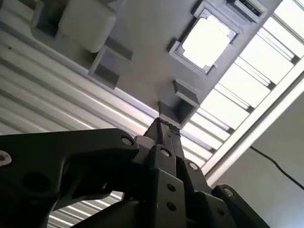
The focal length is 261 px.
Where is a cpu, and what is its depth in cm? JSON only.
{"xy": [207, 40], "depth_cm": 28.4}
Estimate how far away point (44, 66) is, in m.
0.318
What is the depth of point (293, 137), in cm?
134.3
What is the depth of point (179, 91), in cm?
29.6
